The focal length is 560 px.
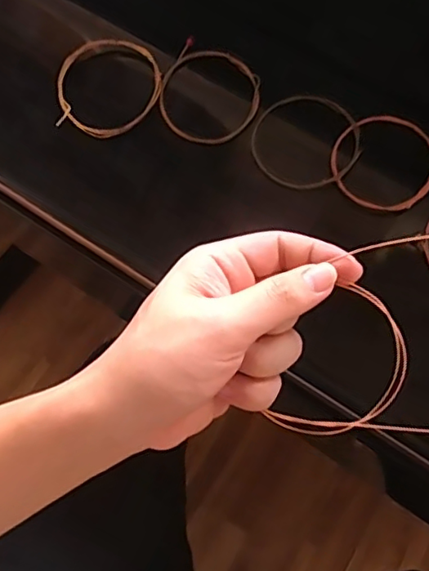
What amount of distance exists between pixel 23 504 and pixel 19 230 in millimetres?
986

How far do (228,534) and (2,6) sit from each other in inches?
57.13

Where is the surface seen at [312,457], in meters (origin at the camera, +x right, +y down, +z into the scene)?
(0.182, 0.319, 1.053)

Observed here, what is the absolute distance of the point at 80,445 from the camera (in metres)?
0.244

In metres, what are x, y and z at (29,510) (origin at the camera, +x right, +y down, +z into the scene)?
(-0.092, 0.112, 0.274)

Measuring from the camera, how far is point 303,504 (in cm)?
102.4

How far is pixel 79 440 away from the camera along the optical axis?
24.2 cm

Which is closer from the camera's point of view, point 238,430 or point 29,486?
point 29,486

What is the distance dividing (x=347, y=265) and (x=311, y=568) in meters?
0.889

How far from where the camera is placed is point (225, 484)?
103.1 cm

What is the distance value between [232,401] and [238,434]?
0.833 metres

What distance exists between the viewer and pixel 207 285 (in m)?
0.248

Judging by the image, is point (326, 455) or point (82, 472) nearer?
point (82, 472)

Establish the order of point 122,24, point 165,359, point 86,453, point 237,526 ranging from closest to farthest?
point 165,359 → point 86,453 → point 122,24 → point 237,526

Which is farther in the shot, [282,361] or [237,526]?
[237,526]

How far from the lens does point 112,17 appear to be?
562 millimetres

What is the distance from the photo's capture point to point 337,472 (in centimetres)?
104.0

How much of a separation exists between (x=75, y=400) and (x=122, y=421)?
22 mm

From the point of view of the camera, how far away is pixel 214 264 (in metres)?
0.255

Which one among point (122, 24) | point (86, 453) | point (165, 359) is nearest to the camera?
point (165, 359)

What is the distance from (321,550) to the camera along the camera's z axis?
3.250 feet

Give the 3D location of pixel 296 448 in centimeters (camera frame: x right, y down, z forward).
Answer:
(15.2, 30.5, 105.7)

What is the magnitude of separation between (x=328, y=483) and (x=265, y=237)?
877mm
